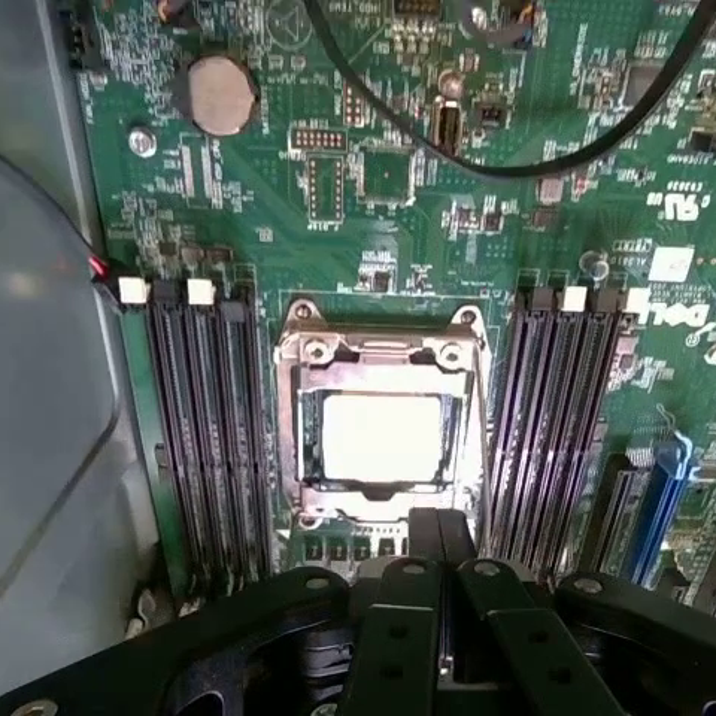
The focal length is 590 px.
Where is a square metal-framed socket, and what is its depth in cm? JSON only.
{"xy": [382, 406], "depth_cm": 21.0}
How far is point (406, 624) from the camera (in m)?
0.09
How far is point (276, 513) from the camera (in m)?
0.24
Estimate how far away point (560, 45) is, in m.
0.16
